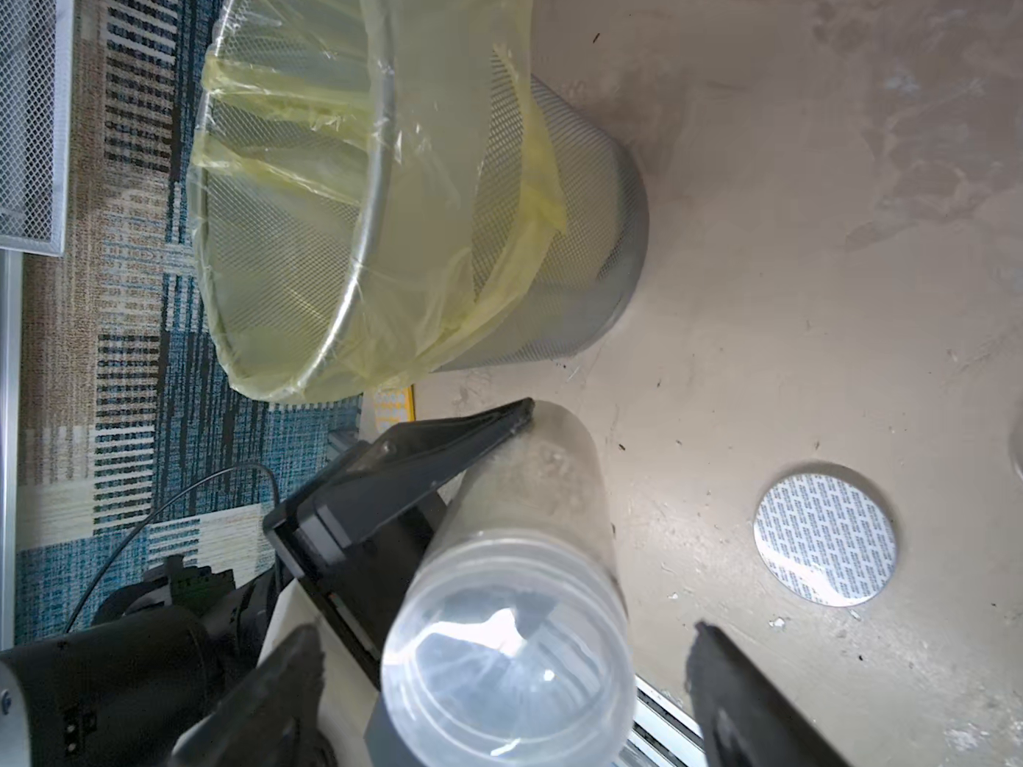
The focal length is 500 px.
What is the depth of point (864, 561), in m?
0.325
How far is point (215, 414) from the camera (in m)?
0.700
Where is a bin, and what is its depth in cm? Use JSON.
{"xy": [573, 259], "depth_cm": 35.7}
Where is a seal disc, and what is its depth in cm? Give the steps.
Position in the image: (825, 535)
Edge pixels: (784, 587), (866, 492)
Size in the image = sqrt((866 - 784)**2 + (587 - 492)**2) = 125 px
True size ~ 8.5 cm
Depth = focal length * true size / size in the image = 500 * 8.5 / 125 = 34.0 cm
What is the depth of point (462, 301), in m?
0.278
